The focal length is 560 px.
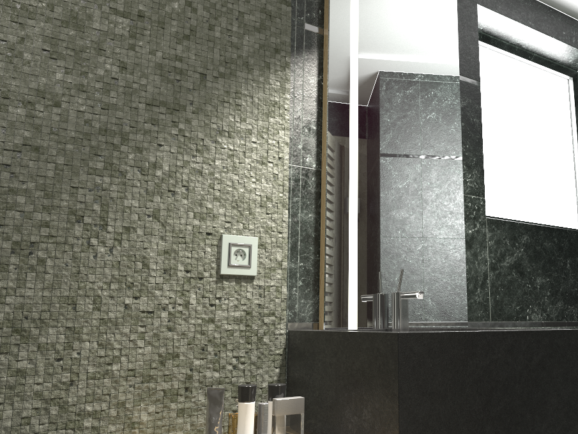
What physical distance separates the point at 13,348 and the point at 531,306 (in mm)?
2029

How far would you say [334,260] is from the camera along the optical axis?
78.2 inches

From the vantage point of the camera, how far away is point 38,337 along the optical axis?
1609 millimetres

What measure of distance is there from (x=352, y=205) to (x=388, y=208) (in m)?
0.17

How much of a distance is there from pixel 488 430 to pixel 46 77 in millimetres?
1580

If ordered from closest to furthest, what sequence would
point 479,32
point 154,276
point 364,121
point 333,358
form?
point 333,358 < point 154,276 < point 364,121 < point 479,32

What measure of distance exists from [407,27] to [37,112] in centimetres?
144

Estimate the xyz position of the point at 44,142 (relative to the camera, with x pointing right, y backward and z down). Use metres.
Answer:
(-0.67, -1.69, -0.21)

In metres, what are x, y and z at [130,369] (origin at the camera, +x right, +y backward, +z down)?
(-0.44, -1.69, 0.43)

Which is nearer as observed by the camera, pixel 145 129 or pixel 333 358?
pixel 333 358

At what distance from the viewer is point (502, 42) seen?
2.94 metres

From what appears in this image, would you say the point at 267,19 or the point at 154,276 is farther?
the point at 267,19

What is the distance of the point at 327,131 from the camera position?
2059 mm

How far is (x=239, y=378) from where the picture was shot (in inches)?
71.7

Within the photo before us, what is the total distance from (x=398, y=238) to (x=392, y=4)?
3.25 feet

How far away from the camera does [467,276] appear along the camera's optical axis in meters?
2.32

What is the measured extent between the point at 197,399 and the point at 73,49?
1.10m

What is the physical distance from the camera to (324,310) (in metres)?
1.94

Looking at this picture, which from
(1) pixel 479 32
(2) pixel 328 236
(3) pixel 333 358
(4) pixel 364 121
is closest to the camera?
(3) pixel 333 358

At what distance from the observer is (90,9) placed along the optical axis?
5.90 feet

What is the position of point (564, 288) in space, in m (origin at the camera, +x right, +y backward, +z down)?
(1.36, -2.60, 0.36)

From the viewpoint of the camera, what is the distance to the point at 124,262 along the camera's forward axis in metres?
1.72

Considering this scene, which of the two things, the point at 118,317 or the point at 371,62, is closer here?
the point at 118,317
